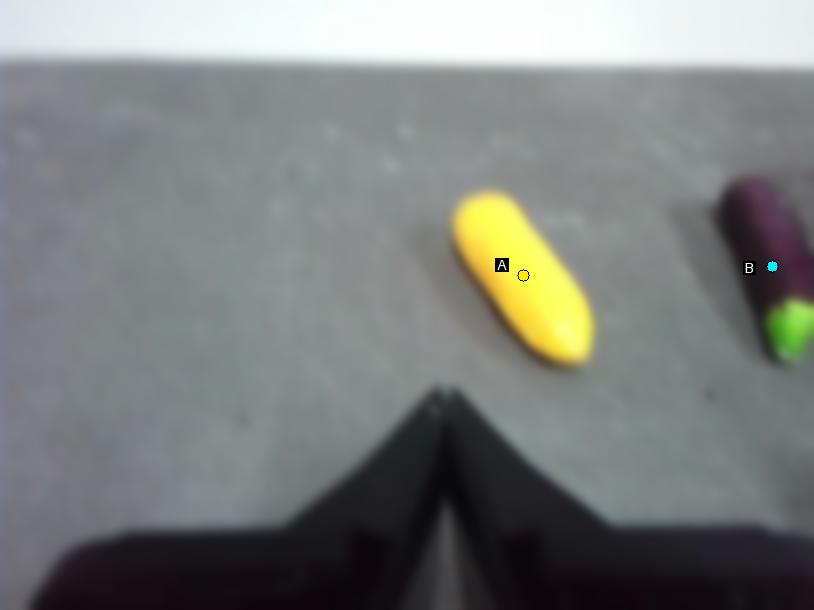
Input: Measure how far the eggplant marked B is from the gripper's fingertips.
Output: about 28.8 cm
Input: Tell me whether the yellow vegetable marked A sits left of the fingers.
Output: no
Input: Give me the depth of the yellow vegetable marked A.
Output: about 31.7 cm
